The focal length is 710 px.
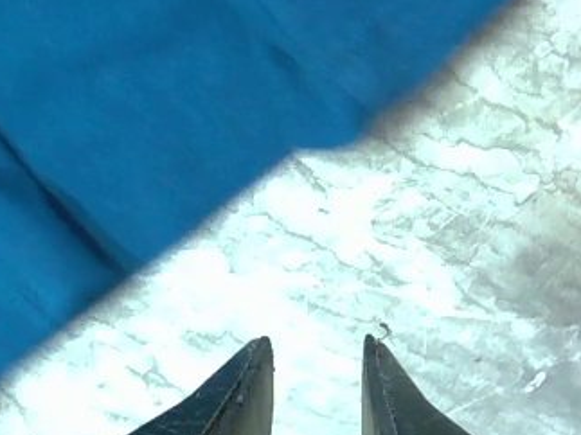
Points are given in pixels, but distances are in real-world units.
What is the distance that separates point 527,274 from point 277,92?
10.0cm

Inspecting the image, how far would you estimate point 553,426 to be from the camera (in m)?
0.236

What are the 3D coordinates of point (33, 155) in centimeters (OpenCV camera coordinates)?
(-8.5, -2.0, 24.1)

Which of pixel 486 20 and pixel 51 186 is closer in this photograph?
pixel 486 20

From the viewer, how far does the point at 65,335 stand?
10.02 inches

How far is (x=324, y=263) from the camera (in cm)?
23.7

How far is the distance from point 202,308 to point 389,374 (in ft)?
0.446

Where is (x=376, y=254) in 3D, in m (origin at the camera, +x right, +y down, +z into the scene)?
(0.029, 0.012, 0.233)

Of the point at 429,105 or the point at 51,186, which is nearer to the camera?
the point at 429,105

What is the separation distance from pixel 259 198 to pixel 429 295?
65 millimetres

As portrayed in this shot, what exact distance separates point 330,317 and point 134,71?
10.2 cm

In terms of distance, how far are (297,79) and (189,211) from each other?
0.184 feet

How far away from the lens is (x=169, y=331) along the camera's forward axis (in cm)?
24.9

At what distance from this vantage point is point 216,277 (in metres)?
0.243

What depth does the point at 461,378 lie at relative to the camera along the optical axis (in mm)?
237

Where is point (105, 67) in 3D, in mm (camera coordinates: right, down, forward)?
(-58, -47, 232)

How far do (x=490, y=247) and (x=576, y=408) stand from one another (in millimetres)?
66

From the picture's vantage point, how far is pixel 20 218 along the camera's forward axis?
0.808 ft

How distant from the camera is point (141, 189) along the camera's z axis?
0.239m

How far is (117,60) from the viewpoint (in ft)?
0.760
